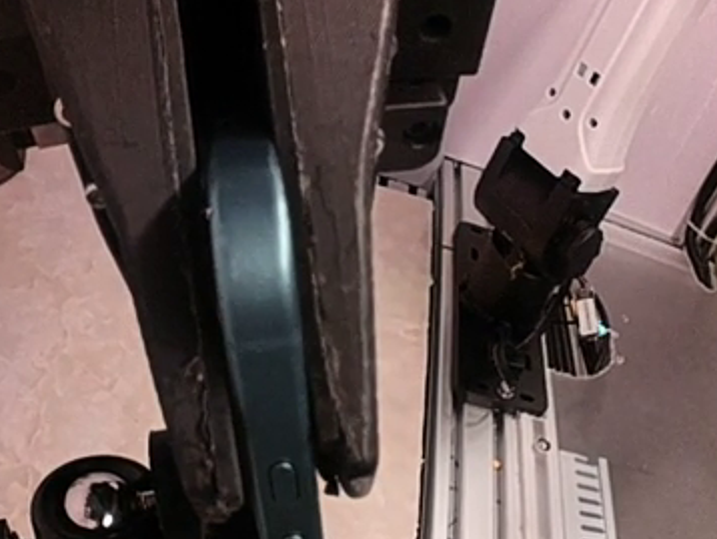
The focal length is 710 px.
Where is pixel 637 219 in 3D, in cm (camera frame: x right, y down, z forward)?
(30.1, -5.9, 72.6)

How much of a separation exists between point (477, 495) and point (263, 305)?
1.241 feet

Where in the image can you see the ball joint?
(101, 517)

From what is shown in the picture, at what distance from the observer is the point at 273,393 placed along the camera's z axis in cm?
7.4

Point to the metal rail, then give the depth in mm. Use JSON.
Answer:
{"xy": [491, 533], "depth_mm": 398}

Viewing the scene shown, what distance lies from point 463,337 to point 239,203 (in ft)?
1.472

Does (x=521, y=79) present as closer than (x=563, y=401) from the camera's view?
No

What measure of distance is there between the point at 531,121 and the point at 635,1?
108mm

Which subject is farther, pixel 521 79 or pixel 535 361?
pixel 521 79

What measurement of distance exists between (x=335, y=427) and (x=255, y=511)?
0.015 m

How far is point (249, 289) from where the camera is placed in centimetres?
7.2

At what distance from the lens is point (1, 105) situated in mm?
116

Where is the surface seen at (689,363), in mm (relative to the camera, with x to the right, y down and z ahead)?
(294, 77, 578)

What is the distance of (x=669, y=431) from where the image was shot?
0.507 meters

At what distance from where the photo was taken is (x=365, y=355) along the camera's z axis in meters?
0.079

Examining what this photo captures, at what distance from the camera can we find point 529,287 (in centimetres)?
49.2

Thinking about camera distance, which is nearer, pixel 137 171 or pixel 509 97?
pixel 137 171

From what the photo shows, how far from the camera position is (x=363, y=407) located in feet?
0.257

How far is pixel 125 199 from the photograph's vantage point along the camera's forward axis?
7.8 cm
